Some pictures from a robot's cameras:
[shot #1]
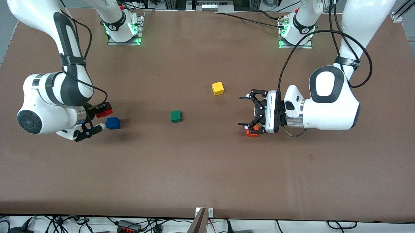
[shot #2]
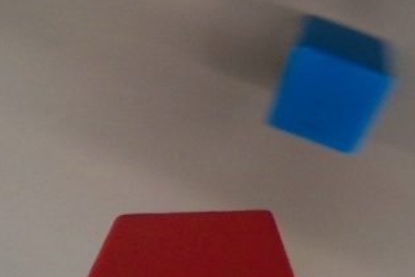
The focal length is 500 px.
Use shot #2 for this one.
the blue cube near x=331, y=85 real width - 5.2 centimeters
